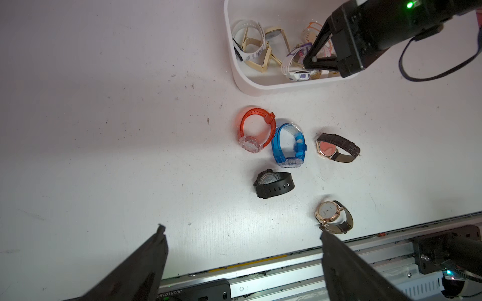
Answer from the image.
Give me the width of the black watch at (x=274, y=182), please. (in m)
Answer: That'd be about 0.060 meters.
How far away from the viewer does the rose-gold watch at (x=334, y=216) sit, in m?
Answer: Its depth is about 0.293 meters.
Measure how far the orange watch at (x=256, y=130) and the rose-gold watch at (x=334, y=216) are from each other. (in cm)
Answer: ~19.5 centimeters
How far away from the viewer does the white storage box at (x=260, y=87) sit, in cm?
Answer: Roughly 25.8 centimeters.
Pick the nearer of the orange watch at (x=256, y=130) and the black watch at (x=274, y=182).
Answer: That would be the black watch.
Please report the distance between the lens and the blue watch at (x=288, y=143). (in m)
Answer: Roughly 0.326 meters.
